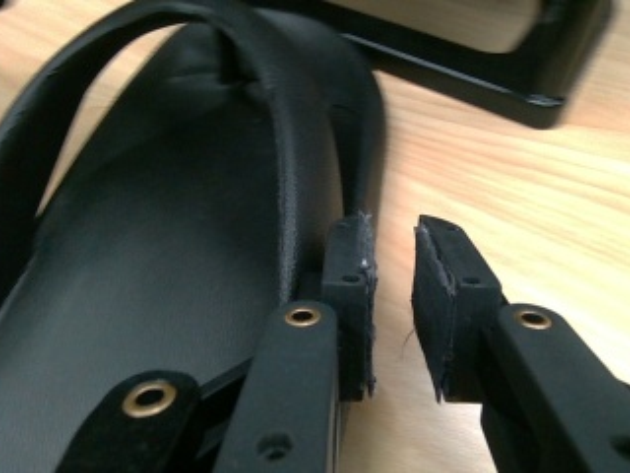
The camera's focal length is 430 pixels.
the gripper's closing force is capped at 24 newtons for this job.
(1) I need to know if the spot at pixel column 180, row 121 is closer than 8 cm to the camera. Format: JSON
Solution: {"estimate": false}
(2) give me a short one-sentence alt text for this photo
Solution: a black robot gripper reaches toward a dark, leathery item with a curved loop on a wooden surface.
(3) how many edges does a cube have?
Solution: 12 edges
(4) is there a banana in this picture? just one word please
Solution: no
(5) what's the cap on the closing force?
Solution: 24 newtons
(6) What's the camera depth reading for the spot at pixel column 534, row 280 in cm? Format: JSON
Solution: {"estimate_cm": 14.5}
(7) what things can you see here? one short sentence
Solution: there's a black two-finger gripper, a smooth black item with a curved band, a shiny black frame-like object and a light wood-grain surface.
